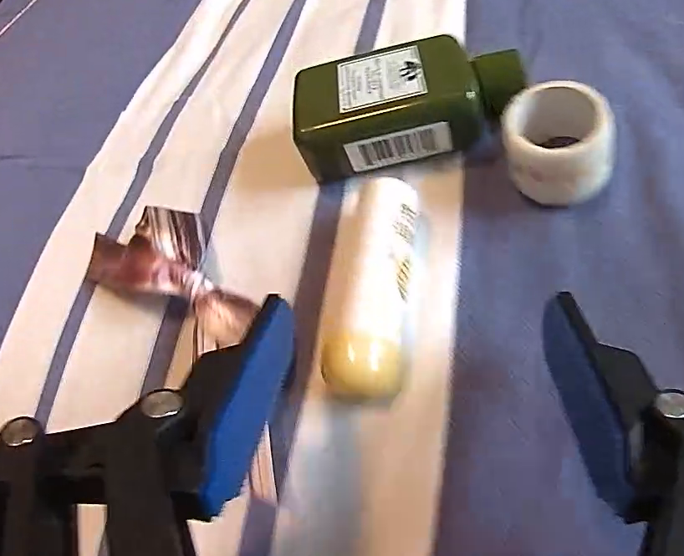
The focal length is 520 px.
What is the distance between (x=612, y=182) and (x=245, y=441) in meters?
0.131

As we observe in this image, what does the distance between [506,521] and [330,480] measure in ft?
0.151

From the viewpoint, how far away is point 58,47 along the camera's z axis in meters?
0.375

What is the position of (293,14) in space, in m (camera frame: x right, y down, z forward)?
(-0.031, -0.147, 0.265)

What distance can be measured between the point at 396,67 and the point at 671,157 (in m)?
0.100

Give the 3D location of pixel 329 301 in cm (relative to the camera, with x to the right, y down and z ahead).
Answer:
(-0.4, 0.7, 16.0)

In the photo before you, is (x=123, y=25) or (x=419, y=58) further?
(x=123, y=25)

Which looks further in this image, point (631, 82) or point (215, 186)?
point (215, 186)

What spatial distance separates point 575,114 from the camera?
0.464 ft

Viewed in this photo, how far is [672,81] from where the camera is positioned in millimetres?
155

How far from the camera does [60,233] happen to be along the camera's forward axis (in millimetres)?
229

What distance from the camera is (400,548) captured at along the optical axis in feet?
0.376

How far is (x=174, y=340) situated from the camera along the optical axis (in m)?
0.174

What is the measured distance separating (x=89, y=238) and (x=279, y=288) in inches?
4.36

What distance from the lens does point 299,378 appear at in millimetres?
149

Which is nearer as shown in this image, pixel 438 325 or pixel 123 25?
pixel 438 325

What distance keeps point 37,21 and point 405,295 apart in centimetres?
55.6

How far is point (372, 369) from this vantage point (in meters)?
0.134

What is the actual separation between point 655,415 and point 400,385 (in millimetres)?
76

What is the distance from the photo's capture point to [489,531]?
0.110m

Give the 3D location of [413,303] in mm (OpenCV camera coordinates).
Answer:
(21, 7, 149)

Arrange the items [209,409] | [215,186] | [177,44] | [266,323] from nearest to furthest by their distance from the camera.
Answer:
[209,409] < [266,323] < [215,186] < [177,44]

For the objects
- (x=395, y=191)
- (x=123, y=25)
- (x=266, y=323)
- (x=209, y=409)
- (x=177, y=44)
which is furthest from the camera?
(x=123, y=25)
